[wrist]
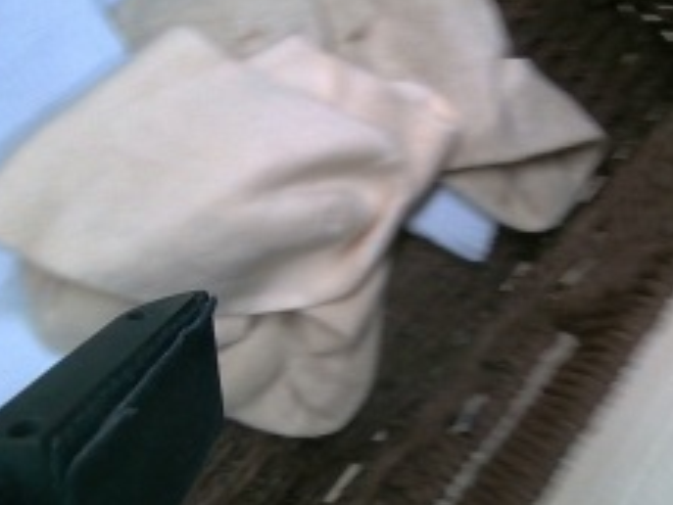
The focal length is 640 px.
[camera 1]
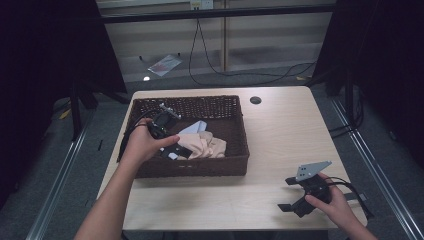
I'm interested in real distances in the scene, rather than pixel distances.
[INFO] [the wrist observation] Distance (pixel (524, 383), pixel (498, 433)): 1.6 cm
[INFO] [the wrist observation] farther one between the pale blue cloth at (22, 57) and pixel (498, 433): The pale blue cloth at (22, 57)
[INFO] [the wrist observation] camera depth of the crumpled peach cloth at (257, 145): 20.2 cm
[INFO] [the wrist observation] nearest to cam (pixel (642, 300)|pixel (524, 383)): Pixel (642, 300)
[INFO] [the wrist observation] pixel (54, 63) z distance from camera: 21.4 cm
